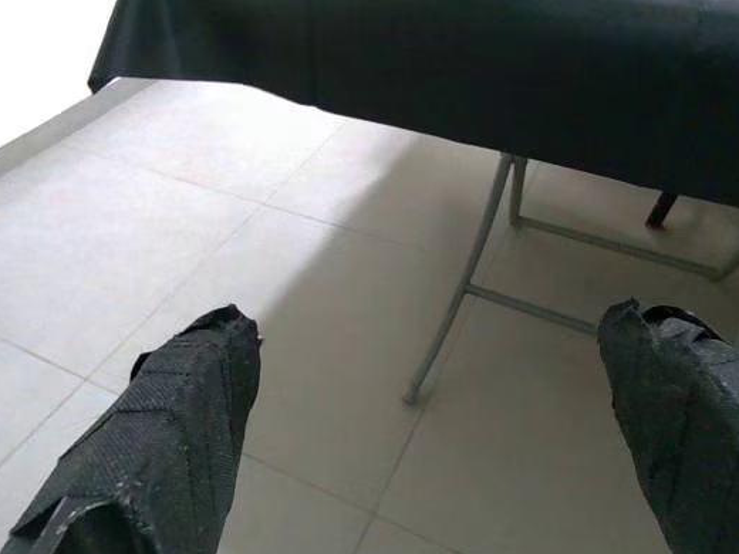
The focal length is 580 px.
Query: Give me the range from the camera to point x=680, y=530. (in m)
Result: about 0.079 m
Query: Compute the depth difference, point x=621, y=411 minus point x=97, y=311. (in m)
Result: about -0.991 m
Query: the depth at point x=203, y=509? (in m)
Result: about 0.078 m
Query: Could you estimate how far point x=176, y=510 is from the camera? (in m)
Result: about 0.069 m
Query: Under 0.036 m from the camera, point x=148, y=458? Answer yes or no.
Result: no
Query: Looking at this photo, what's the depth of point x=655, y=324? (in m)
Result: about 0.087 m
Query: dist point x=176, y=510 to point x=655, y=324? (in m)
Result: about 0.072 m
